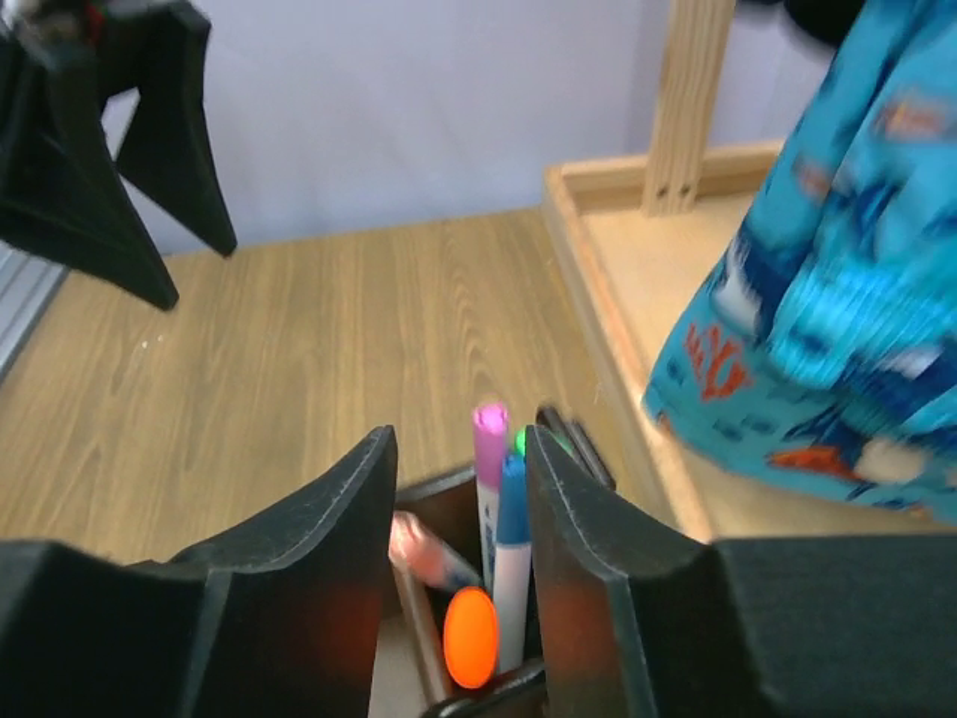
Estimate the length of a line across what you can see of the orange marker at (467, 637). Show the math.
Actual size ≈ 1.6 cm
Edges: (443, 637), (498, 637)
Size in the image = 498 - 443 = 55 px
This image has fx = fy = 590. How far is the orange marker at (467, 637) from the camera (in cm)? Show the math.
Distance = focal length · actual size / size in the image = 590 · 1.6 / 55 = 17.2 cm
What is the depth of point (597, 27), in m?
0.536
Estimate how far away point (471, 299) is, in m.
0.509
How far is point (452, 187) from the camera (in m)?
0.633
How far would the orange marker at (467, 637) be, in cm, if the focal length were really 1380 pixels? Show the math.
Distance = focal length · actual size / size in the image = 1380 · 1.6 / 55 = 40.1 cm
